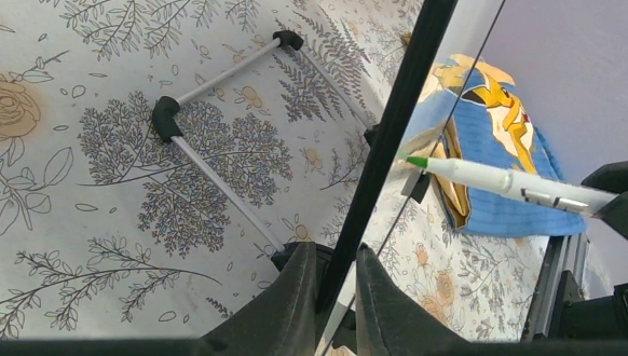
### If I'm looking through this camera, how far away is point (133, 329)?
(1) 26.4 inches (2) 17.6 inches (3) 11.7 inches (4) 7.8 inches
(4)

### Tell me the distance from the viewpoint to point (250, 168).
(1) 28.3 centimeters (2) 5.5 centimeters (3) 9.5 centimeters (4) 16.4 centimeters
(1)

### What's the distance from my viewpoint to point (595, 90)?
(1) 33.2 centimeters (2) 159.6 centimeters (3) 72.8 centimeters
(3)

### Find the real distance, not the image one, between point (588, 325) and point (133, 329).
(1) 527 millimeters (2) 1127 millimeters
(1)

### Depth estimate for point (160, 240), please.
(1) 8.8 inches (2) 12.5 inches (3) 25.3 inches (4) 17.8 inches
(1)

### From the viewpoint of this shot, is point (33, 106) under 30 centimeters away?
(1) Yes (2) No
(1)

